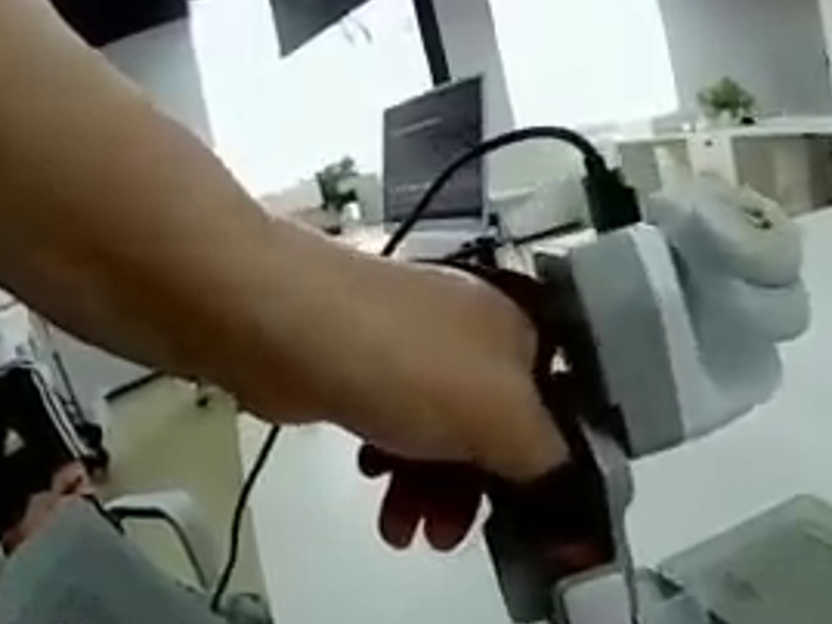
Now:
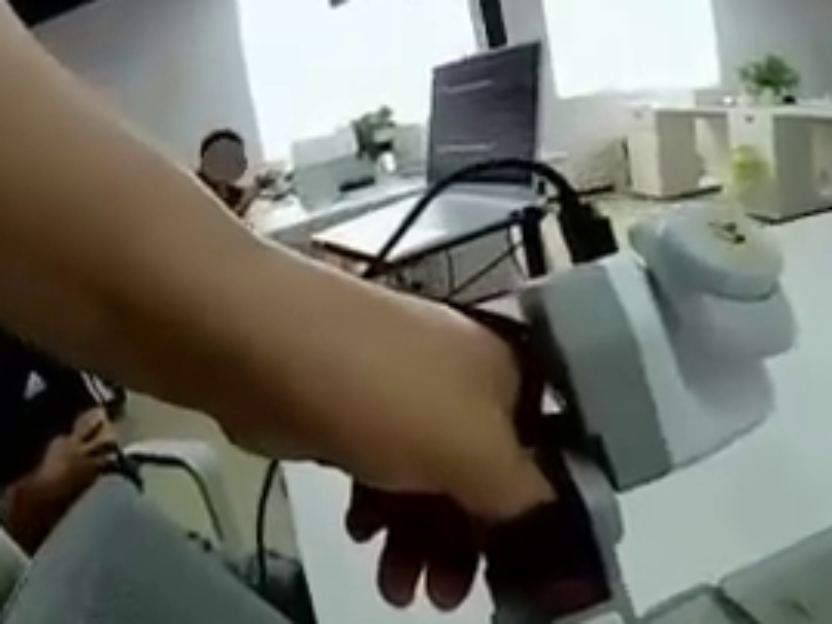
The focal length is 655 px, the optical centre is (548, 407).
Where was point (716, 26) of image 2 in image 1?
[670, 54]
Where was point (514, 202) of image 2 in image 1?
[469, 233]
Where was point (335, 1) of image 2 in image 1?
[285, 51]
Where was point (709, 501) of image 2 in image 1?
[658, 499]
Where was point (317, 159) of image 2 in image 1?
[283, 212]
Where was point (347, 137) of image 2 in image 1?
[312, 189]
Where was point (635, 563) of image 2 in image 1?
hidden
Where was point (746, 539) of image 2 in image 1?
[695, 530]
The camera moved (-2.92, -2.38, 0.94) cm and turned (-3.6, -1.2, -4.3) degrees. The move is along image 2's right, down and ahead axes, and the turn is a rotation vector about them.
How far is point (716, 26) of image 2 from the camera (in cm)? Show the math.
In image 1: (670, 54)
Lens distortion: too large to triangulate
Depth by eye ≈ 471.9 cm
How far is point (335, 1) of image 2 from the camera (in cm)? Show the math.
In image 1: (285, 51)
Lens distortion: too large to triangulate
Depth by eye ≈ 97.2 cm
